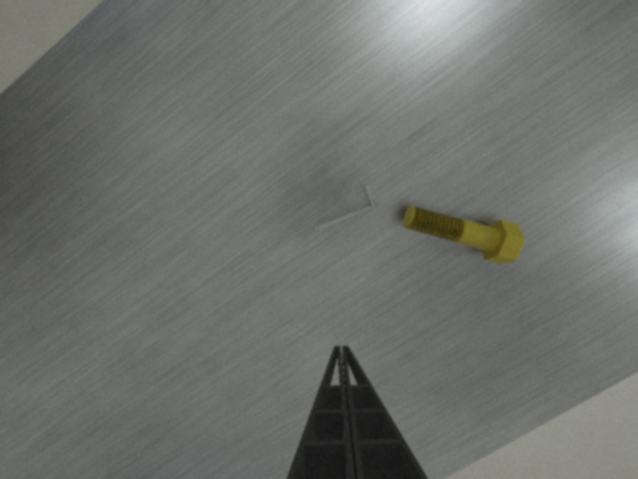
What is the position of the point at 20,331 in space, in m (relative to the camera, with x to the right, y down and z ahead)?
(-0.274, 0.084, 0.307)

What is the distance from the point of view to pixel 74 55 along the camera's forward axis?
25.4 centimetres

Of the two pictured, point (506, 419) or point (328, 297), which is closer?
point (328, 297)

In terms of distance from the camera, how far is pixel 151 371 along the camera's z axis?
31.8 centimetres

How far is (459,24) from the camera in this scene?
25.1 cm

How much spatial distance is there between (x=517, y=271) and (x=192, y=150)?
0.30 m

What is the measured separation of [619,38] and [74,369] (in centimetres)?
54.2

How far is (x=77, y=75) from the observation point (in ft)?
0.84

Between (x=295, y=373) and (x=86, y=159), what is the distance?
26.0 centimetres

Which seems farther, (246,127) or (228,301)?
(228,301)

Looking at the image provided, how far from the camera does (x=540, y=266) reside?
0.30m

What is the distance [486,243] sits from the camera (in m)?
0.27

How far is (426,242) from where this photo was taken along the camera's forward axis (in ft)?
0.95

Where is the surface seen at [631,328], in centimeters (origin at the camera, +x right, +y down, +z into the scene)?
(29.3, 8.3, 31.3)

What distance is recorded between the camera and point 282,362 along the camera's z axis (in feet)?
1.04

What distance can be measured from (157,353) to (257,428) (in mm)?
123
